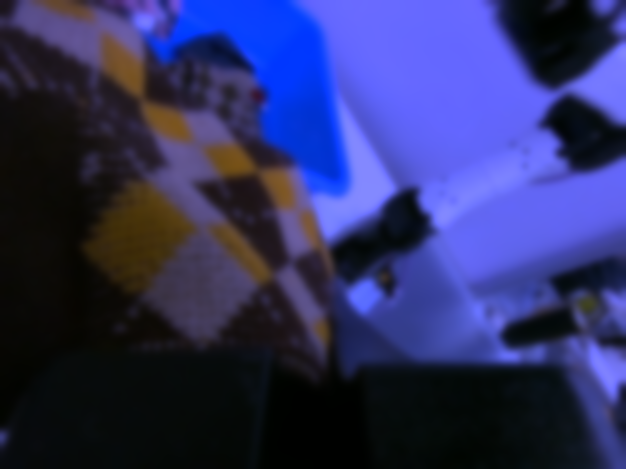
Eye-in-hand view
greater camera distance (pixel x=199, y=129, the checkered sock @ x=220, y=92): the checkered sock @ x=220, y=92
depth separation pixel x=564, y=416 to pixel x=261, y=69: 68.8 cm
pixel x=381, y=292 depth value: 67.2 cm
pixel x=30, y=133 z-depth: 6.5 cm
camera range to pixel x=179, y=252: 6.2 cm
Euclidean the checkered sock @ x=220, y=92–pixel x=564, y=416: 56.7 cm
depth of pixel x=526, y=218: 79.5 cm
